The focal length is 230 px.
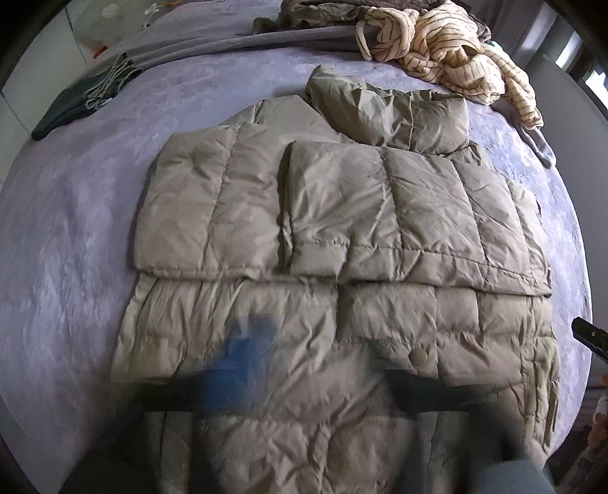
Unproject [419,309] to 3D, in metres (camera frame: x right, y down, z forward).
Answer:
(0.100, 0.043, 0.181)

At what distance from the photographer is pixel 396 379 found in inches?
6.14

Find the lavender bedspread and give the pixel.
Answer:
(76, 228)

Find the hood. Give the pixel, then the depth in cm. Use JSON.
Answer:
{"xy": [388, 114], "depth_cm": 24.0}

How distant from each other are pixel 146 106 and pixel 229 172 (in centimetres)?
30.2

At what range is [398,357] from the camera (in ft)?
0.547

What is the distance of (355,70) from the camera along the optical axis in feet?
1.171

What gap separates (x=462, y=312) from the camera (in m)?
0.182

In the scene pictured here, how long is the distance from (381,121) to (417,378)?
0.274 metres

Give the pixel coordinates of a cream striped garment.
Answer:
[448,49]

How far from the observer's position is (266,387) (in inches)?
6.10

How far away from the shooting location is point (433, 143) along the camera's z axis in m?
0.241

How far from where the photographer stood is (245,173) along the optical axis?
8.14 inches

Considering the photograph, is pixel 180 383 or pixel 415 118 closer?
pixel 180 383

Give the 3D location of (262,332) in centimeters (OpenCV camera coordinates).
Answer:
(-3.2, 5.7, 17.6)

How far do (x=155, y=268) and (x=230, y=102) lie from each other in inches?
10.70

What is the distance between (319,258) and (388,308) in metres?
0.071

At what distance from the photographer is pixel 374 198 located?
7.88 inches

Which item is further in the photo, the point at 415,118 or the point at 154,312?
the point at 415,118

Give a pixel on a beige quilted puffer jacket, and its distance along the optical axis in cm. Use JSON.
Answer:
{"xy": [342, 228], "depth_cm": 19.3}

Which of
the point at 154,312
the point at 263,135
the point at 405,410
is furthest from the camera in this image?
the point at 263,135
